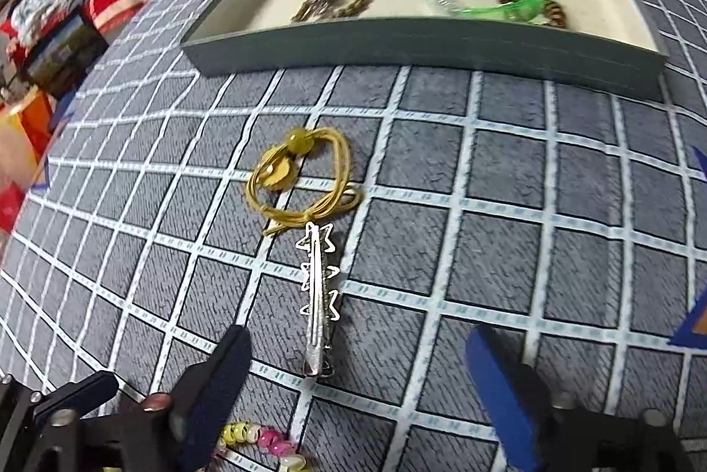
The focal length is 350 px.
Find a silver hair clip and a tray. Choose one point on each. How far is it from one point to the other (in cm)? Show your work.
Silver hair clip: at (321, 309), depth ≈ 13.6 cm
Tray: at (611, 49), depth ≈ 11.7 cm
Offset across the image ≈ 17.9 cm
Depth offset = 13.6 - 11.7 = 1.9 cm
Distance = √(offset across the image² + depth offset²) = √(17.9² + 1.9²) = 18.0 cm
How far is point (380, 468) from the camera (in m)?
0.112
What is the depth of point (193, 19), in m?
0.272
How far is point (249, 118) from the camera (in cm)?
18.8
